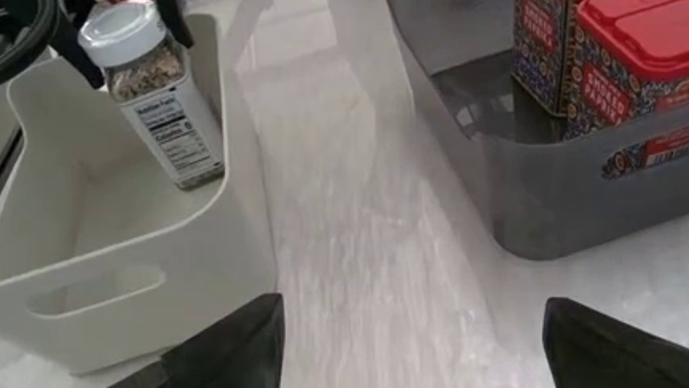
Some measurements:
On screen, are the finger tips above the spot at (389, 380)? Yes.
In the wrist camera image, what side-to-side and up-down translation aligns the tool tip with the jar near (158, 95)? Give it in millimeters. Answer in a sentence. That's 127mm left and 25mm up.
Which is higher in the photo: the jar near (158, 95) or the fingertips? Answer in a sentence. In the photo, the jar near (158, 95) appears higher than the fingertips.
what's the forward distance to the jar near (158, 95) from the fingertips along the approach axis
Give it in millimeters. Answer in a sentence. The jar near (158, 95) is 199mm ahead.
